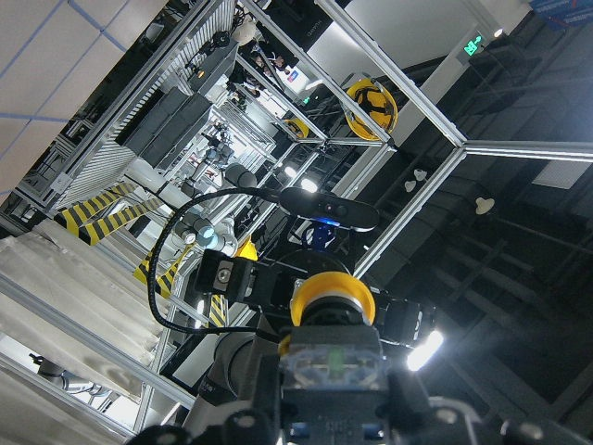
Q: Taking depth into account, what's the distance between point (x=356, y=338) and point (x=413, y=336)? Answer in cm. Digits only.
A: 11.5
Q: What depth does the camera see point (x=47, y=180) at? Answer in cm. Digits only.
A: 172.0
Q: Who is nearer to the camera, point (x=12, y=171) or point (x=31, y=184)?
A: point (x=12, y=171)
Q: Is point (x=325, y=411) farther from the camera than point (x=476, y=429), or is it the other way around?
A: point (x=325, y=411)
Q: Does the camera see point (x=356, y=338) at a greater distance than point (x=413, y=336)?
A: No
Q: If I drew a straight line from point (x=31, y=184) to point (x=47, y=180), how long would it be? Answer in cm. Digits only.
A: 6.8
